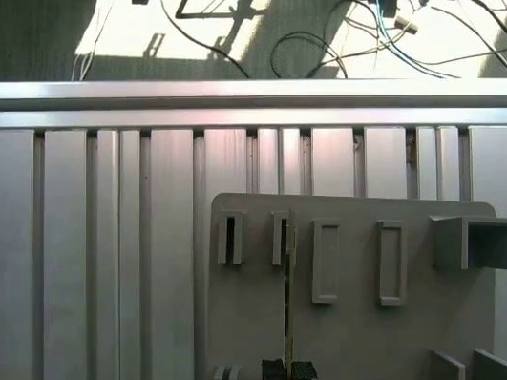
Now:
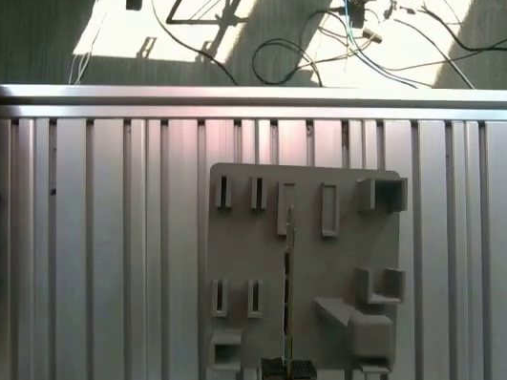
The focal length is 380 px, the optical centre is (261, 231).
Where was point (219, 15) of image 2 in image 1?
[233, 7]
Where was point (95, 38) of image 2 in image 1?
[98, 36]
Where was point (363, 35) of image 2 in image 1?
[395, 26]
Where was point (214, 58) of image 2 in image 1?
[228, 55]
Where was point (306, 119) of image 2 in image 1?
[354, 127]
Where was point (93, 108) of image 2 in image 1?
[45, 115]
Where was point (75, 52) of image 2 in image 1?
[78, 52]
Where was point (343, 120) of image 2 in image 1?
[408, 128]
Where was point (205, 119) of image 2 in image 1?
[205, 129]
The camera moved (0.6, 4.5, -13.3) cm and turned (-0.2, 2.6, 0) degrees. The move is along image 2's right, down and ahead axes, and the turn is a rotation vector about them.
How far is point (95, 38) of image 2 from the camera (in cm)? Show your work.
Same point in image 1: (98, 36)
Lens distortion: small
Corrected for the turn = (98, 36) rotated by (0.2, -2.6, 0) degrees = (77, 30)
Shift in x = 77 - 95 = -18 px
Pixels from centre = 77 - 261 = -184 px
Depth = (focal length × move right - pixels from centre × move ahead) / shift = (380 × 0.6 - (-184) × (-13.3)) / (-18) = (228 - 2447.2) / (-18) = -2219.2 / (-18) = 123.3 cm
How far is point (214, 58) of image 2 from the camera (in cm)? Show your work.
Same point in image 1: (228, 55)
Lens distortion: small
Corrected for the turn = (228, 55) rotated by (0.2, -2.6, 0) degrees = (210, 53)
Shift in y = 53 - 58 = -5 px, too small to triangulate
Depth ≈ 126.1 cm
